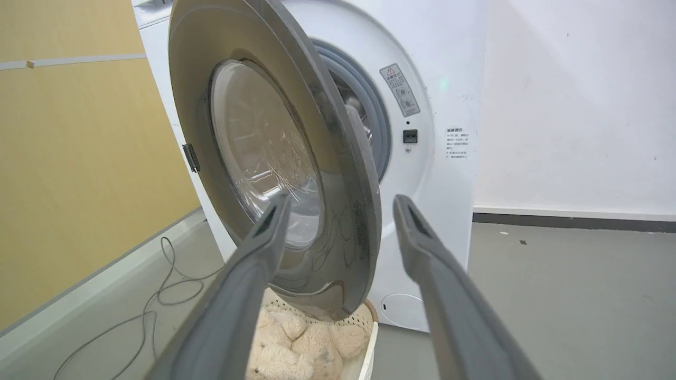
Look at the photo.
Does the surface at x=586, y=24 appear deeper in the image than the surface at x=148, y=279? Nope
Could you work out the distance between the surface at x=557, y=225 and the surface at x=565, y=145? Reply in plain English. distance from the surface at x=557, y=225 to the surface at x=565, y=145 is roughly 288 mm
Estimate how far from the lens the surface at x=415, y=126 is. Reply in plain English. From where the picture was taken, the surface at x=415, y=126 is about 415 mm away.
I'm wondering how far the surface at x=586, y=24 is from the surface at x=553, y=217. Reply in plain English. Between the surface at x=553, y=217 and the surface at x=586, y=24, the distance is 587 mm.
